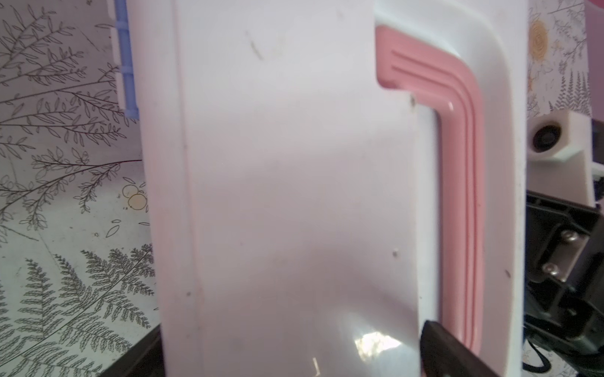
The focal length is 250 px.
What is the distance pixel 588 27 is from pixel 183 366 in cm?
58.3

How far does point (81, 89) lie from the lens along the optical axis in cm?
14.9

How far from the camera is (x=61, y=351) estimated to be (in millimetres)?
150

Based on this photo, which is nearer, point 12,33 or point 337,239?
point 337,239

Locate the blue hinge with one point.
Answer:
(124, 46)

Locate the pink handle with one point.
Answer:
[457,174]

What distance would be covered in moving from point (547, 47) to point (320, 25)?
0.418 meters

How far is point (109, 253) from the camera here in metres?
0.157

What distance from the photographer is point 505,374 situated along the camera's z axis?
0.114 meters

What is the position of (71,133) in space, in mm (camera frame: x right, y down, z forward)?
(-137, -31, 148)

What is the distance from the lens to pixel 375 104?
77mm

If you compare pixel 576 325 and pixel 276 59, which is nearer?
pixel 276 59

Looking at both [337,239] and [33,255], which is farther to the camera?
[33,255]

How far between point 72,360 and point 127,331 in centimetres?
3.1

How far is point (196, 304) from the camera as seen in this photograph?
6.7 cm

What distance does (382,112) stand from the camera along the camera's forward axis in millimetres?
78

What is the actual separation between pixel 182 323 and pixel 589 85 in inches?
22.09

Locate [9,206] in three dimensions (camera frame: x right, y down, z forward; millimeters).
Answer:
(-164, 9, 139)

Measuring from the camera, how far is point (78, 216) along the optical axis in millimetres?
151
